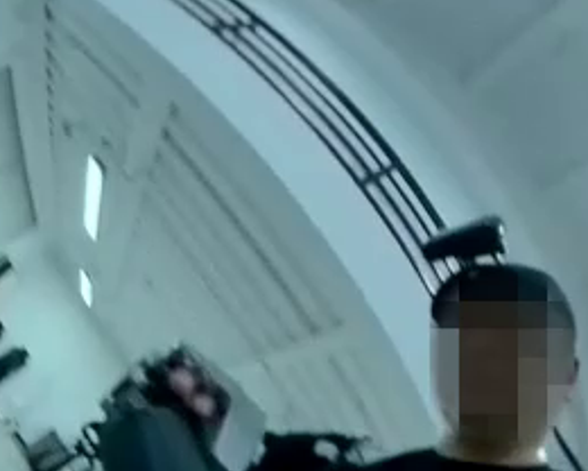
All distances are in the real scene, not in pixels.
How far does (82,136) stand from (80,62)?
720 millimetres

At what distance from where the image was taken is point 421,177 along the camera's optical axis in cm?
282.3

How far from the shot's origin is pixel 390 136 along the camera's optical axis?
9.342 ft

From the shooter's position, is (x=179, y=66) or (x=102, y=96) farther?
(x=102, y=96)

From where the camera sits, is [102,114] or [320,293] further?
[102,114]

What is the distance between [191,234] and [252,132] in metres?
1.141

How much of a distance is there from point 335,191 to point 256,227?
0.568 metres

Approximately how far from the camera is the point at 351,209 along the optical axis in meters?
1.872

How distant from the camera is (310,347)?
2.239 meters

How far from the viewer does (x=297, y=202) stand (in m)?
1.688

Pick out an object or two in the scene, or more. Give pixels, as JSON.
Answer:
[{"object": "case", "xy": [231, 429]}, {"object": "person", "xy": [500, 449]}]

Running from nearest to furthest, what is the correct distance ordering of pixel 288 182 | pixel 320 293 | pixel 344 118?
pixel 288 182 → pixel 320 293 → pixel 344 118

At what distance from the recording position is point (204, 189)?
2314 mm

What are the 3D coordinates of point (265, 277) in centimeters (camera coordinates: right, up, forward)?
(-17.9, -26.9, 230.7)

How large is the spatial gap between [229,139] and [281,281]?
0.931 m

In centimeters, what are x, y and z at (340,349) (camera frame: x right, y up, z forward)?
(29.9, -65.5, 204.1)

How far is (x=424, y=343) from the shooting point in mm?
1810

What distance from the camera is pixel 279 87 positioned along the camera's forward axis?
2353 millimetres
